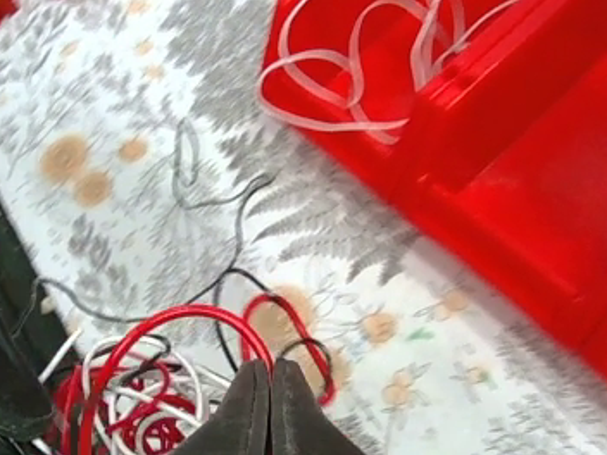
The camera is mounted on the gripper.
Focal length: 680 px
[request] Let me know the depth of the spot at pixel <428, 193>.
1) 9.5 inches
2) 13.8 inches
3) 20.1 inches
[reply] 2
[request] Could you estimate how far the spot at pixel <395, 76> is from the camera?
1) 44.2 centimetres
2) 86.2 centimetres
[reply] 1
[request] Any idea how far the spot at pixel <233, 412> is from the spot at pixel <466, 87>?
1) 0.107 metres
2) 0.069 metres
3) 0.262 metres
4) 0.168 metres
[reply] 3
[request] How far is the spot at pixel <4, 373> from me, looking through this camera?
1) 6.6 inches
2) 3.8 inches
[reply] 1
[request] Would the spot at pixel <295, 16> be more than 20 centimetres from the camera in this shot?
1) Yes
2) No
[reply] 1
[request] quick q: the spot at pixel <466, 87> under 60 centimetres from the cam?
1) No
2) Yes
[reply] 2
